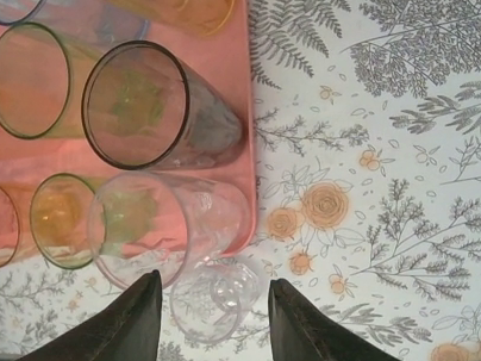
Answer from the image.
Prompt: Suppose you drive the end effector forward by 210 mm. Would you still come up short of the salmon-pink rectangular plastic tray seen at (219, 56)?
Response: Yes

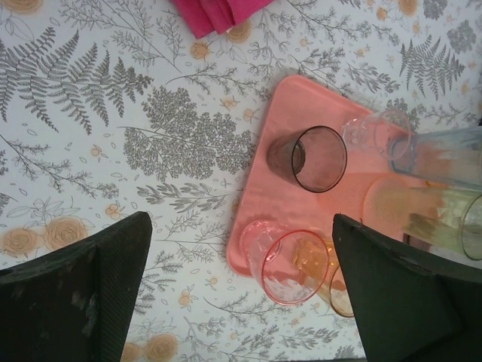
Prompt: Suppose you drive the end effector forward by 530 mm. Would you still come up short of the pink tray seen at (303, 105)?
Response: No

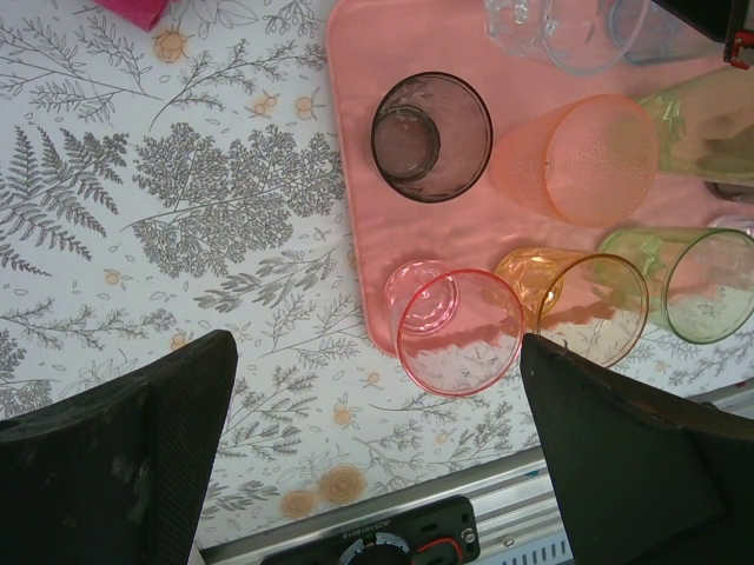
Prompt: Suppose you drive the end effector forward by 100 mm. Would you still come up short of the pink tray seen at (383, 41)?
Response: Yes

